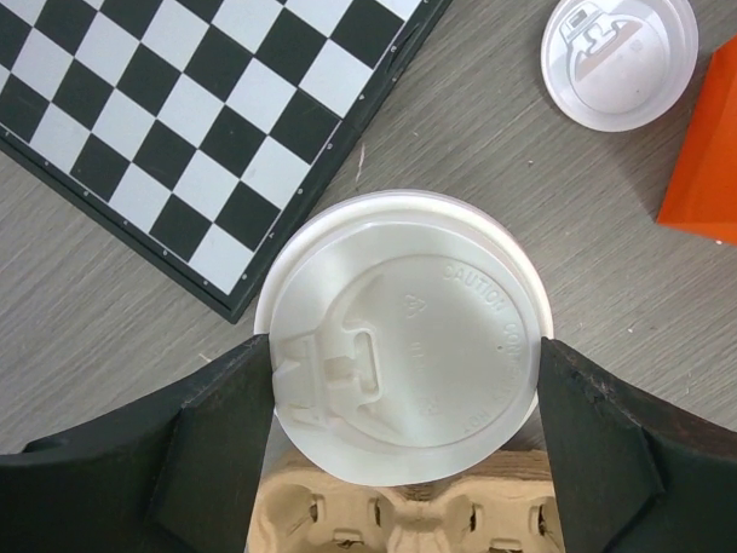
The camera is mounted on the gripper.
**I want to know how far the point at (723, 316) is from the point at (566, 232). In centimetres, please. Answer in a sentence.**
The distance from the point at (723, 316) to the point at (566, 232) is 11.6 centimetres.

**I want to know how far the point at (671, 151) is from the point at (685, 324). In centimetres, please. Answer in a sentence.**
The distance from the point at (671, 151) to the point at (685, 324) is 11.4 centimetres.

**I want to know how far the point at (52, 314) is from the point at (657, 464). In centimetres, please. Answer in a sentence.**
The distance from the point at (52, 314) to the point at (657, 464) is 45.5 centimetres.

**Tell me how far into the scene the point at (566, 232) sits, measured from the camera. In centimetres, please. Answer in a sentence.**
Relative to the camera, the point at (566, 232) sits at a depth of 33.7 centimetres.

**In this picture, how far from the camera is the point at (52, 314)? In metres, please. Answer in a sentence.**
In camera coordinates, the point at (52, 314) has a depth of 0.425 metres.

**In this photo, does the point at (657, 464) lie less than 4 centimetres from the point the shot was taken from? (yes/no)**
No.

